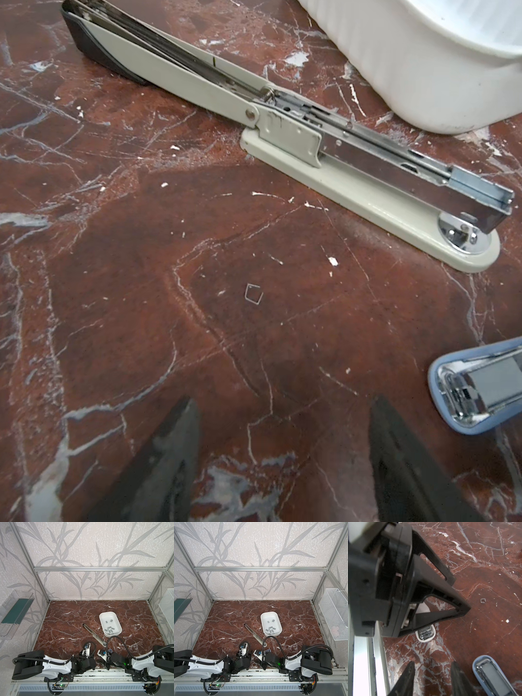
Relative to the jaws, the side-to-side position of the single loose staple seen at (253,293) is 1.1 cm left.
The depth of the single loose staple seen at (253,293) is 15.2 cm.
